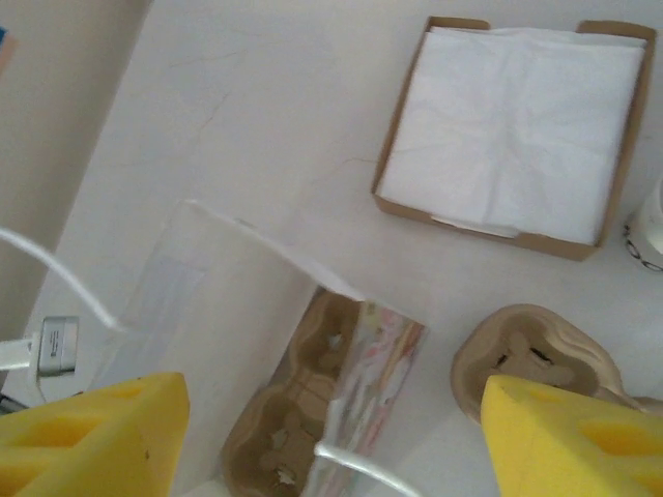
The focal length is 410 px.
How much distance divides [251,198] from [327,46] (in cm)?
22.2

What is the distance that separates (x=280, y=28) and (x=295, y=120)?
0.149 metres

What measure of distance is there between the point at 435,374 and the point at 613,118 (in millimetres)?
285

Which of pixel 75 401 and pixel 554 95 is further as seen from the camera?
pixel 554 95

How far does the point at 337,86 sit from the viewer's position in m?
0.507

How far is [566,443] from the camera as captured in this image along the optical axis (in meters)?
0.063

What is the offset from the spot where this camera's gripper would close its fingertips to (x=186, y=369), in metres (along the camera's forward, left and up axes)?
(0.174, 0.096, -0.046)

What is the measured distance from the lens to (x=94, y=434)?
65 millimetres

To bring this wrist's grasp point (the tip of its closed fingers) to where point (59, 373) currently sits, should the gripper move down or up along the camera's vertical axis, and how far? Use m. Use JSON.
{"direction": "down", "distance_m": 0.060}

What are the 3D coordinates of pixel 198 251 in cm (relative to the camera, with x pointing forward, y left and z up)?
(23.4, 7.6, -0.1)

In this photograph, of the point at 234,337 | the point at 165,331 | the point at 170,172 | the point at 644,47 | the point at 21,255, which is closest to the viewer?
the point at 165,331

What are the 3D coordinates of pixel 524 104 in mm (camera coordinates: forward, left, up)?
(389, -188, 139)

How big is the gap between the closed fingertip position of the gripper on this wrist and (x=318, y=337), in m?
0.312

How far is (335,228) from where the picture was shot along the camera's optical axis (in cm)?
46.5

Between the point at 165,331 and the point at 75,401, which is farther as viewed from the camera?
the point at 165,331

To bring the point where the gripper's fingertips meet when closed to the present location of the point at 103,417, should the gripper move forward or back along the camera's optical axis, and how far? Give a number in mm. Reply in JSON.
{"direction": "back", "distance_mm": 24}

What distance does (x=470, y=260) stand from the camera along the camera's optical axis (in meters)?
0.412

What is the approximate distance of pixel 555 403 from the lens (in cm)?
7.6

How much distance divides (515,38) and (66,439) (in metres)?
0.474

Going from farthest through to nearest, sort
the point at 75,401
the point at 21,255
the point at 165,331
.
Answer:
the point at 21,255, the point at 165,331, the point at 75,401

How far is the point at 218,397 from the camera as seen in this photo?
0.321 metres

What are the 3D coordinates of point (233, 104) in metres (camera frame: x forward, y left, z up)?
(0.551, 0.130, 0.196)

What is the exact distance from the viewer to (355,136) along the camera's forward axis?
0.483 metres

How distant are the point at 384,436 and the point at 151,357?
25.8cm

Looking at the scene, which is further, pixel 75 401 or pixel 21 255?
pixel 21 255

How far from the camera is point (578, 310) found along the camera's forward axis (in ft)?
1.222

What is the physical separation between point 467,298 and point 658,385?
0.551 ft
